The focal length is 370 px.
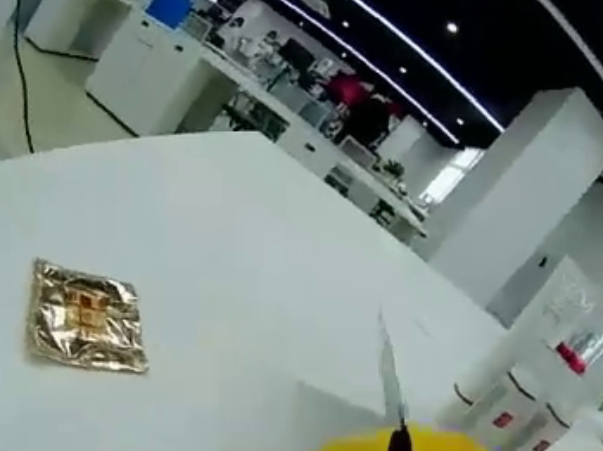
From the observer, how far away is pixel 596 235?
2.450 m

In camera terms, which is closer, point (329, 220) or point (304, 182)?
point (329, 220)

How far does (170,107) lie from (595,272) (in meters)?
3.500

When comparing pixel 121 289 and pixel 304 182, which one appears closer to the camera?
pixel 121 289

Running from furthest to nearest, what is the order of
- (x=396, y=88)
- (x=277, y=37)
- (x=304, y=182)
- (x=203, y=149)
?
(x=277, y=37) > (x=396, y=88) > (x=304, y=182) > (x=203, y=149)

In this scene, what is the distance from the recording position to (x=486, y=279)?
234.3cm

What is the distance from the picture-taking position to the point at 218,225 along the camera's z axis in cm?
29.0

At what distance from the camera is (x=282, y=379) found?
172 mm

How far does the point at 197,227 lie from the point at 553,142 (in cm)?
259.5

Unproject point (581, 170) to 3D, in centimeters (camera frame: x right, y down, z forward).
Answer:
(196.5, -46.0, 204.3)

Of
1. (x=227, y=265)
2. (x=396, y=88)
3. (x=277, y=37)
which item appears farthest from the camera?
(x=277, y=37)

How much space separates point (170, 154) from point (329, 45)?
505.3cm

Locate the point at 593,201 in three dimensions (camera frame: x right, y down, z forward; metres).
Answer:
(2.754, -0.309, 2.685)

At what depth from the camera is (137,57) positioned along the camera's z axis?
2244mm

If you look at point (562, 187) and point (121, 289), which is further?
point (562, 187)

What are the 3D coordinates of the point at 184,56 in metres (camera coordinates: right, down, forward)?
(-0.853, -1.135, 2.212)

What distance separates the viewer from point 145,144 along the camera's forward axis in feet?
1.207

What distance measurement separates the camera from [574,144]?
2.020m

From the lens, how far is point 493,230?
2.246 metres

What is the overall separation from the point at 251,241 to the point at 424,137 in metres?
4.116

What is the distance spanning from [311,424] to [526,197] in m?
2.528

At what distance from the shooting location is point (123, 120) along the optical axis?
2342 mm

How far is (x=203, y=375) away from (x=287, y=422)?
0.043 metres
